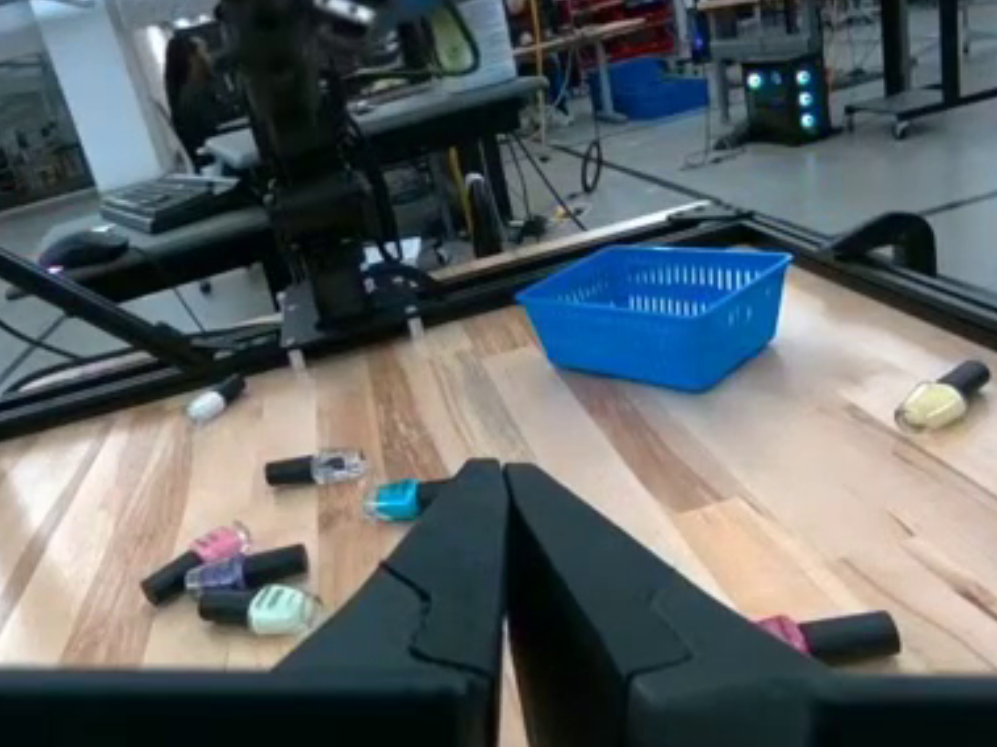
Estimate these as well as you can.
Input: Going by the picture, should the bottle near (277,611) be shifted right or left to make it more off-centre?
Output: left
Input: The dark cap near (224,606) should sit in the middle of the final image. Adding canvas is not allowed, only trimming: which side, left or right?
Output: right
